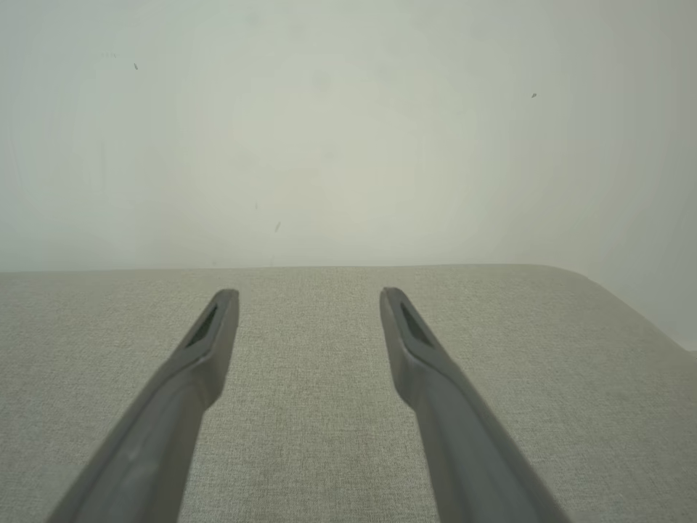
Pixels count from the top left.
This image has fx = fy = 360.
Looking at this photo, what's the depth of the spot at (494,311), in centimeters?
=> About 36.3 cm from the camera.
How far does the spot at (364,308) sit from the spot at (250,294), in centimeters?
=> About 12.1 cm.
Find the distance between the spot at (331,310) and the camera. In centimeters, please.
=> The spot at (331,310) sits about 34.7 cm away.
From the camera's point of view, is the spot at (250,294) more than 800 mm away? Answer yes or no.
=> No.
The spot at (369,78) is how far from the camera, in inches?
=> 19.2 in from the camera.
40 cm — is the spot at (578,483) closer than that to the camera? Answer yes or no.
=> Yes.
